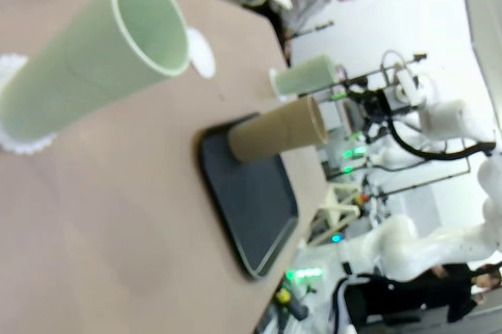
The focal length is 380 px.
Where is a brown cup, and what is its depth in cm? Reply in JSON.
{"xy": [294, 125], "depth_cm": 59.2}
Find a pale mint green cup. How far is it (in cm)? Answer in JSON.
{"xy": [123, 44], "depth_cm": 19.1}
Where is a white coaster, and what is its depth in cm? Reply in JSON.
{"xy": [202, 54], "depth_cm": 62.5}
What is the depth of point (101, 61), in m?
0.201
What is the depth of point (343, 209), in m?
2.217
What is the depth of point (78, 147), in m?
0.329
